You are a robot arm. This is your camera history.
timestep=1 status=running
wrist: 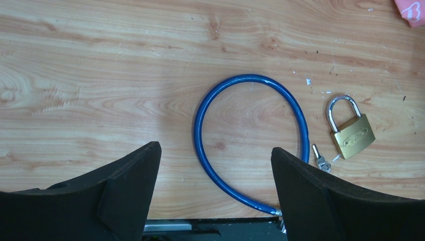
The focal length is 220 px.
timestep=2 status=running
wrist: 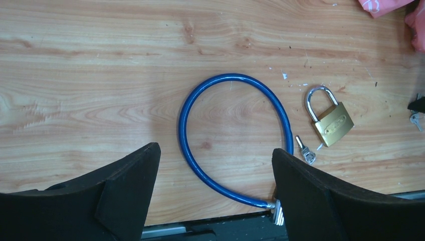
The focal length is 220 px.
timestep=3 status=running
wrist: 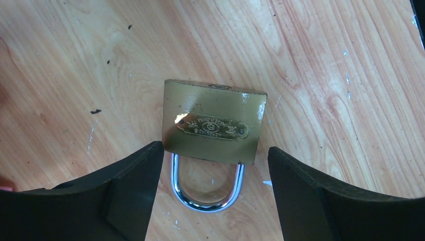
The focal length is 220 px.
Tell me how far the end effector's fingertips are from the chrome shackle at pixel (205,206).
5.7 cm

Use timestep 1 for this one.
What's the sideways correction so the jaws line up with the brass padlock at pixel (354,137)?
22.3 cm to the right

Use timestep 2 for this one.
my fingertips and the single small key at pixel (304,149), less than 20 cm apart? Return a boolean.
false

